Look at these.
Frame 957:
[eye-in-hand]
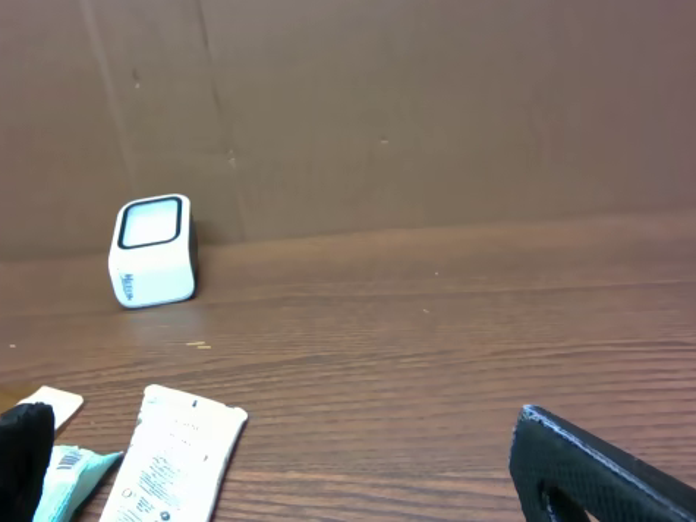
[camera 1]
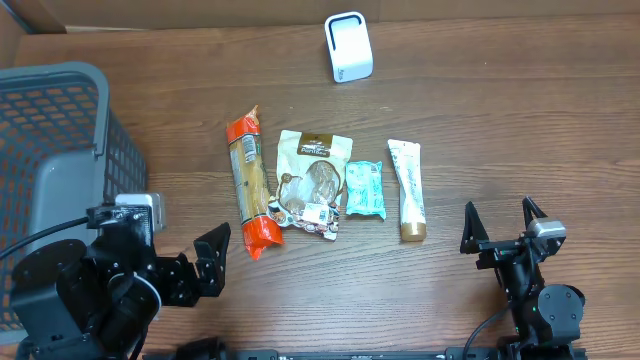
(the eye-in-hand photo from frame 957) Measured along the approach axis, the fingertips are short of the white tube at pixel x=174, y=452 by 14.3 cm.
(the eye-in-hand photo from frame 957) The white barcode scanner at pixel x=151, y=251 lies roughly 44.5 cm from the fingertips.
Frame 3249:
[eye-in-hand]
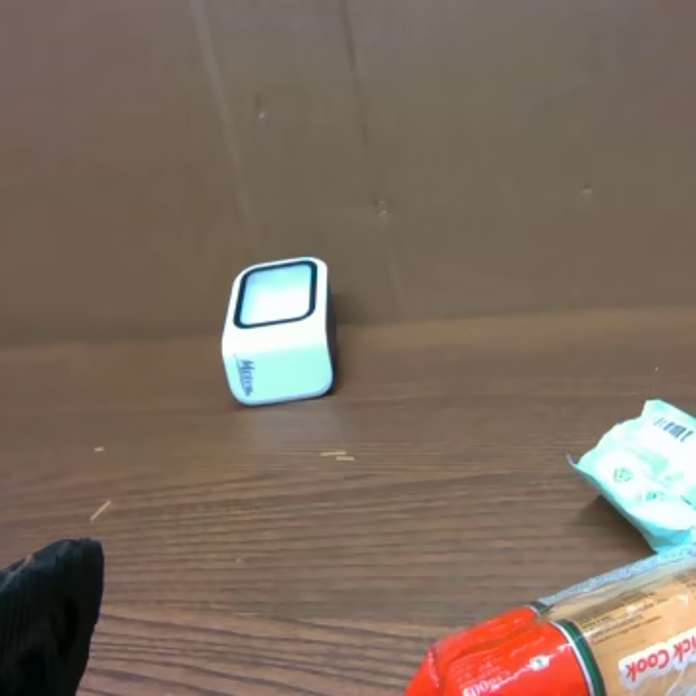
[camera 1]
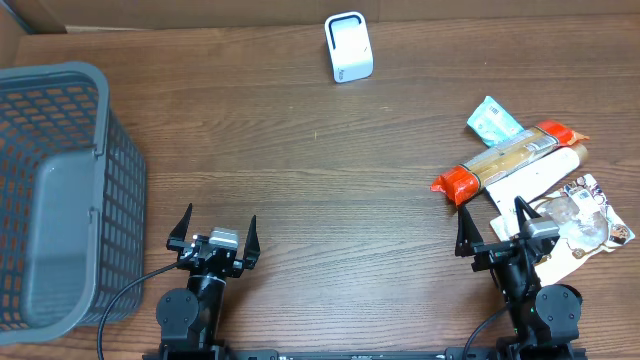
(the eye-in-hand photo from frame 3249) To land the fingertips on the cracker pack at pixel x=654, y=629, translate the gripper 8.9 cm right, 11.1 cm down and 8.7 cm forward.
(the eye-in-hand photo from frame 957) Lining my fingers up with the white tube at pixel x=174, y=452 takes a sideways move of 6.5 cm left.
